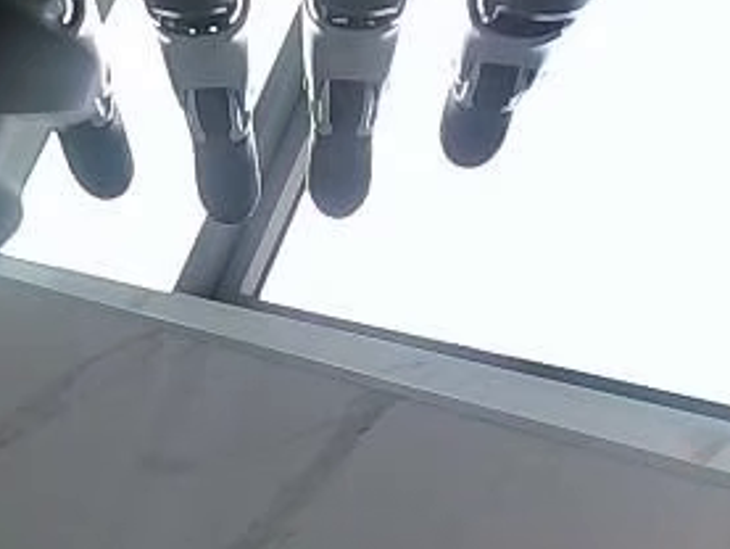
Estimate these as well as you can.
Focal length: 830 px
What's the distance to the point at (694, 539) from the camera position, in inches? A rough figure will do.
35 inches
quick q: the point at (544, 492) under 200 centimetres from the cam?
Yep
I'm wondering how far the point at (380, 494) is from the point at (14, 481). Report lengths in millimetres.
634 millimetres
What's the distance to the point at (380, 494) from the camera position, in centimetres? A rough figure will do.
102 centimetres
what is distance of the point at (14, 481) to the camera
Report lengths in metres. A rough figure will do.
1.26 metres
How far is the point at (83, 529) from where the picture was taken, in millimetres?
1171 millimetres
